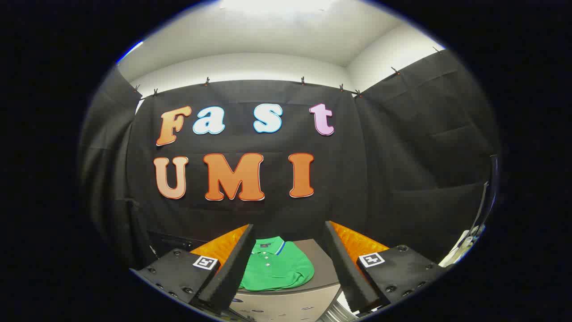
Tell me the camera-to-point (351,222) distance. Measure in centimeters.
Somewhere near 96.3 cm.

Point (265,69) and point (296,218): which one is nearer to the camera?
Should be point (296,218).

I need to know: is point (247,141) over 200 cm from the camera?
no

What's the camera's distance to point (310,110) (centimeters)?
Roughly 99.4 cm.

